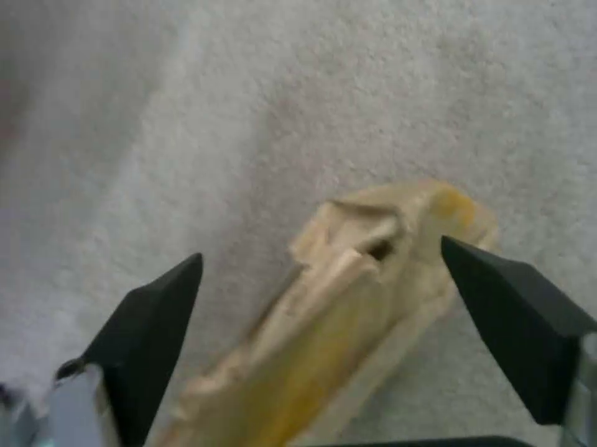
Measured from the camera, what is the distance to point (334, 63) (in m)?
0.216

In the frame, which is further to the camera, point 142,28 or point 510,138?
point 142,28

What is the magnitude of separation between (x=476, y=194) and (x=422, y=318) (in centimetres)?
7.4

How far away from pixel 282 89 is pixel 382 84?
0.069m

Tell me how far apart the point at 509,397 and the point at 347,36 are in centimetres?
19.3

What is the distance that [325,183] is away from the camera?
0.193 metres

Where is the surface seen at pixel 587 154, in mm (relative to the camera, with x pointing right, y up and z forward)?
(167, 28, 174)

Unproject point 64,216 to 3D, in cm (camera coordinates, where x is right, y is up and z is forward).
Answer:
(-16.5, 0.2, 21.6)

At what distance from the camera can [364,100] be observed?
20.5 centimetres

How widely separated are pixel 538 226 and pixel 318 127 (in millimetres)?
135

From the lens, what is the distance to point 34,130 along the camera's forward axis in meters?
0.241

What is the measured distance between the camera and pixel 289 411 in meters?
0.129

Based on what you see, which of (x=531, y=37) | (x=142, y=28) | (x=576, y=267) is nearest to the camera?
(x=576, y=267)

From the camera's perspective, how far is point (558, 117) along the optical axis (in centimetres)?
18.3

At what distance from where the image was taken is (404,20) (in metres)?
0.218

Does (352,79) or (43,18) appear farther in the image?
(43,18)

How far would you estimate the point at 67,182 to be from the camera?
0.223 meters

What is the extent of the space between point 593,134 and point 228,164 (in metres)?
0.222

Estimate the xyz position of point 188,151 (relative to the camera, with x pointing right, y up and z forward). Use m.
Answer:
(-0.077, 0.036, 0.215)

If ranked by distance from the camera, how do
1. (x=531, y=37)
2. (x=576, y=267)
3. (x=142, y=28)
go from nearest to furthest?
(x=576, y=267)
(x=531, y=37)
(x=142, y=28)

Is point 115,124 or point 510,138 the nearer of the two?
point 510,138

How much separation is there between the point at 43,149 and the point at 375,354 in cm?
26.5

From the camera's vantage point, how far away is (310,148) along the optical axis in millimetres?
201
